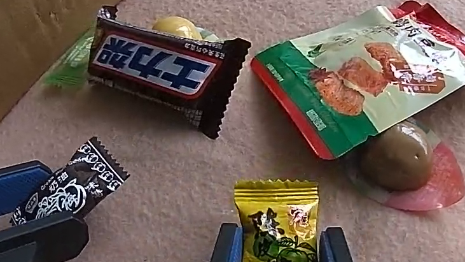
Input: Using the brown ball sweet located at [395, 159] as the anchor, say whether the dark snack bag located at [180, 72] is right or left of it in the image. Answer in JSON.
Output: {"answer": "left"}
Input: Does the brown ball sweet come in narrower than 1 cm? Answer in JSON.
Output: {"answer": false}
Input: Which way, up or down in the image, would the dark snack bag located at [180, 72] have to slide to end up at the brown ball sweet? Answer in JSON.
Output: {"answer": "down"}
